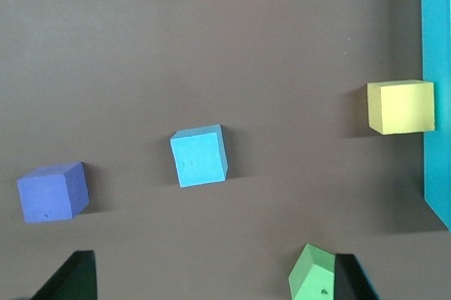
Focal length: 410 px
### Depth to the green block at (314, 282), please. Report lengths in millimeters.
521

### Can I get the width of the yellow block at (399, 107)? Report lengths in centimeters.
8.3

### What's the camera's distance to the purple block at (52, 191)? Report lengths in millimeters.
508

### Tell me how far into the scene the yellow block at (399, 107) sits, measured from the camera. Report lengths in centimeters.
48.4

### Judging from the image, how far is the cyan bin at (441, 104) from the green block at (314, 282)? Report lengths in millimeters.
274

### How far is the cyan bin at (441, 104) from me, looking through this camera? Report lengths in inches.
18.8

